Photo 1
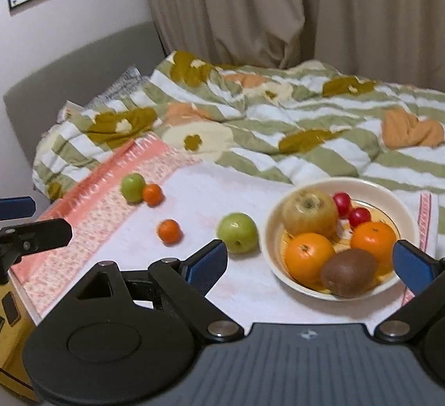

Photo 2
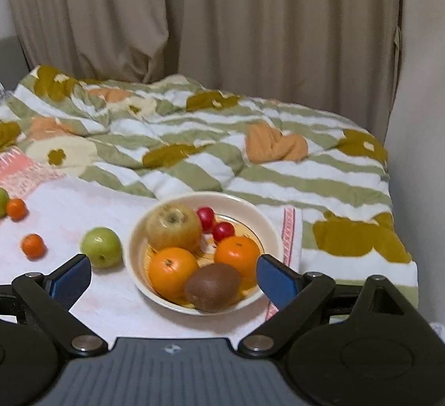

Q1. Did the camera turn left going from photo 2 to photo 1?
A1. Yes

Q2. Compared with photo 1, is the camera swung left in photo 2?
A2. No

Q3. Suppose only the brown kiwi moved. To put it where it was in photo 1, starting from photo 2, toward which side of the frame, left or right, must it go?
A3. Right

